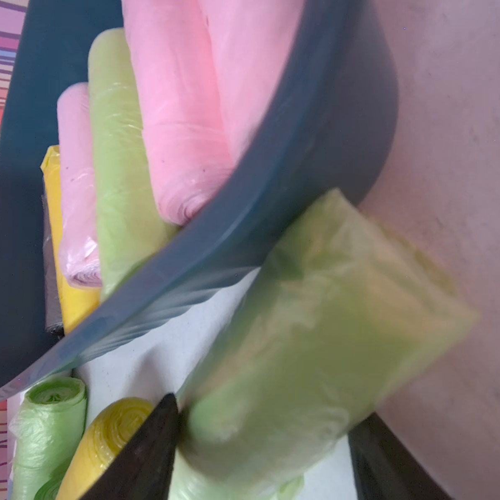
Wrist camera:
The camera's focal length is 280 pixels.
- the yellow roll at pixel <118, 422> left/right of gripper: left
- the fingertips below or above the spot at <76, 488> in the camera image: above
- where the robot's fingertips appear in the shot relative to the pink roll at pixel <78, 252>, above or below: below
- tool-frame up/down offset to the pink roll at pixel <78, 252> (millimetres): 14 up
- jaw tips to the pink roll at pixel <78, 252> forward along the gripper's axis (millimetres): 81
